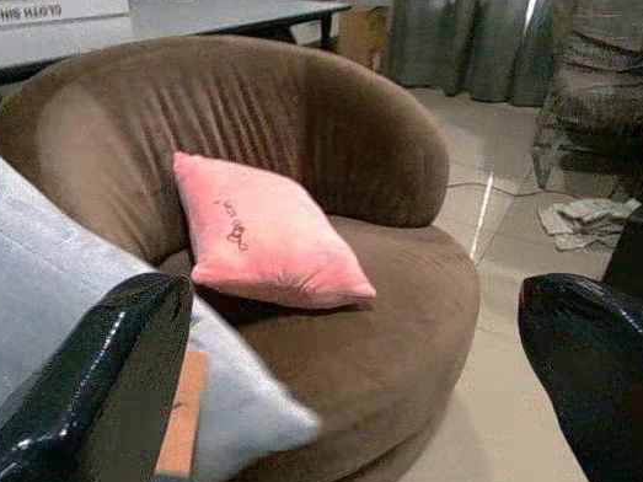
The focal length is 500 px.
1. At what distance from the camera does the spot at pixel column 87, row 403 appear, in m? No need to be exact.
approximately 0.06 metres
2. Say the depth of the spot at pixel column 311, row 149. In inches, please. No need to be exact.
approximately 40 inches
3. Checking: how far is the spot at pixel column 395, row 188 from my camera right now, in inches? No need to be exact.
approximately 38 inches
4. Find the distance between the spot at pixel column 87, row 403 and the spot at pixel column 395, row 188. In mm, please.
approximately 936 millimetres
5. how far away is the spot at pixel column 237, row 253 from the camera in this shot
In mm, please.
approximately 661 millimetres
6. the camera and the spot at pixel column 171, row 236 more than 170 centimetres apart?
no
